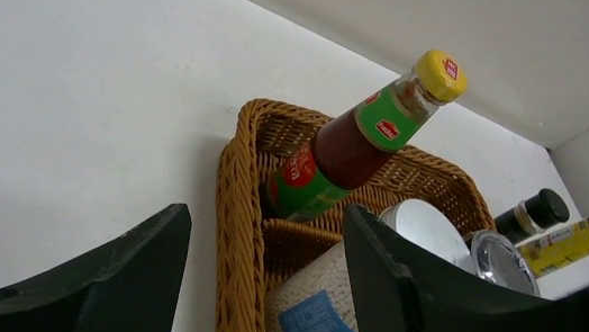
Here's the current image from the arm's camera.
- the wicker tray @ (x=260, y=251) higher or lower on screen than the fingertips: lower
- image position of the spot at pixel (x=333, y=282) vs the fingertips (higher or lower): lower
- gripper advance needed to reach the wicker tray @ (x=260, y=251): 6 centimetres
